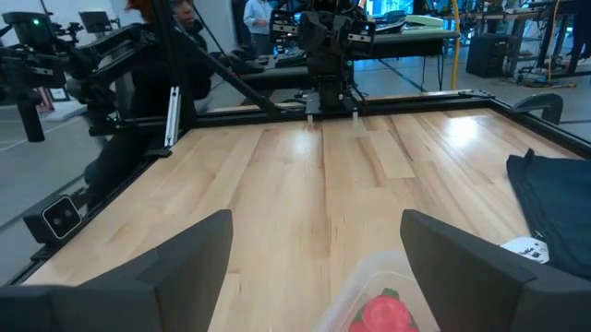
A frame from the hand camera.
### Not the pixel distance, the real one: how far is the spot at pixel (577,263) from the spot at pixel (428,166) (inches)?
about 9.0 inches

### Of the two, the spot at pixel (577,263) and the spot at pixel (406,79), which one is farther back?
the spot at pixel (406,79)

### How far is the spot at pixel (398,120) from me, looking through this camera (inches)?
about 26.3 inches

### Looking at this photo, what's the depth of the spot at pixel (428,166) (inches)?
about 18.4 inches

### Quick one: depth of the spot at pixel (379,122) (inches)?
about 26.5 inches

